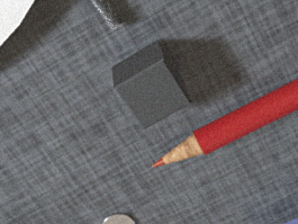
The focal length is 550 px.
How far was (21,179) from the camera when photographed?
291mm

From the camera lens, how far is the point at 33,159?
286mm

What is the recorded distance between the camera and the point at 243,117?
0.896 ft

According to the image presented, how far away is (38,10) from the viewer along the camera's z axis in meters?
0.250

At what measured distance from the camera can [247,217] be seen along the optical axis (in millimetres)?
317

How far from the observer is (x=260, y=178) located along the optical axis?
1.002 feet

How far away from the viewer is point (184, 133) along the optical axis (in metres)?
0.288

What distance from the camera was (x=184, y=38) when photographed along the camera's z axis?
26.4 centimetres
